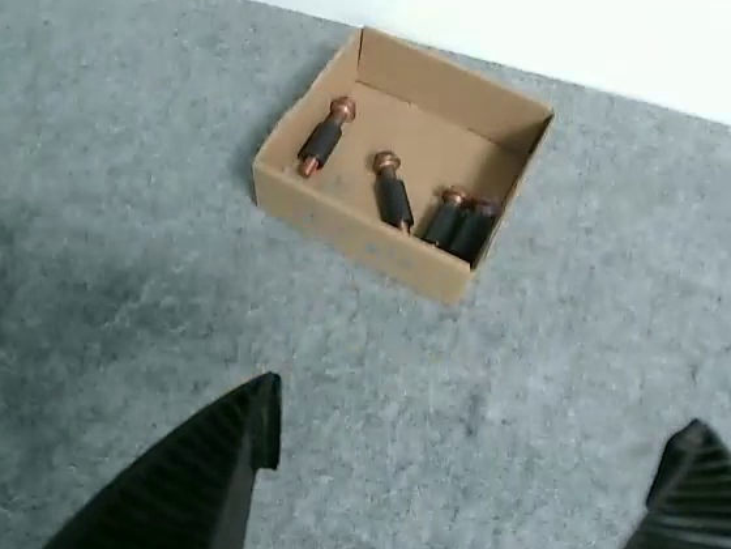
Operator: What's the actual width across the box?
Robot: 15.9 centimetres
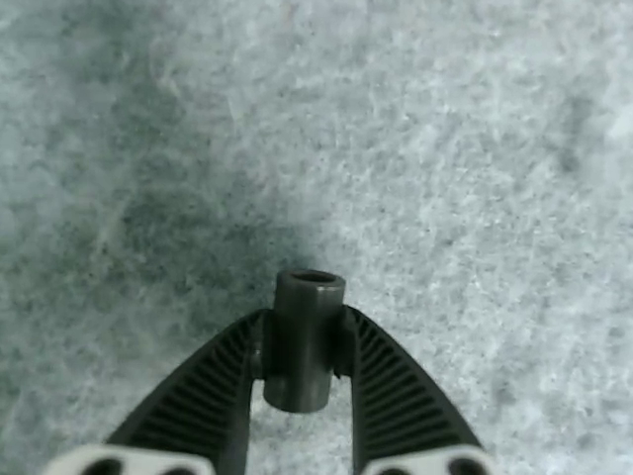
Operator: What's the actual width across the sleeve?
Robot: 2.1 centimetres
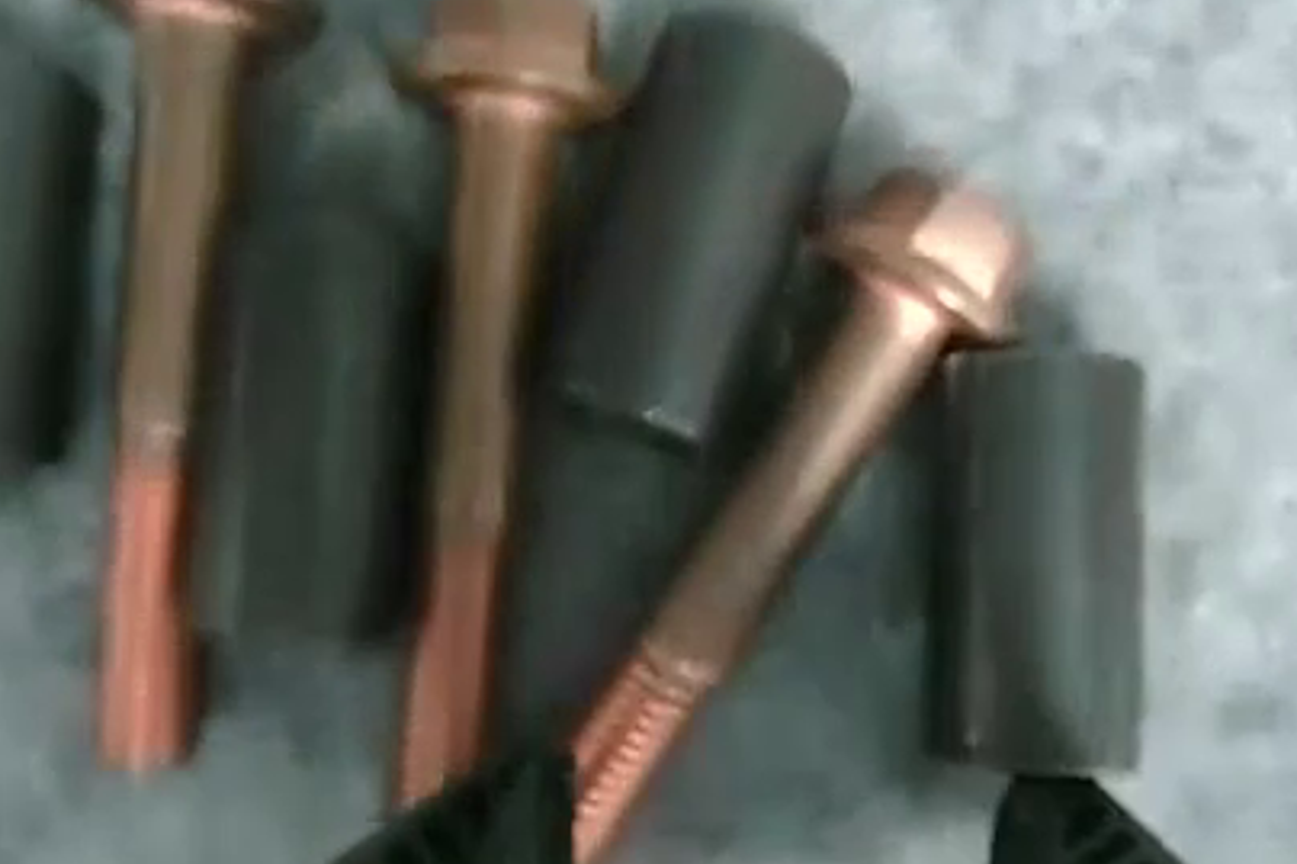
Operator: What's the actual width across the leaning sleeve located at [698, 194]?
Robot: 1.6 centimetres
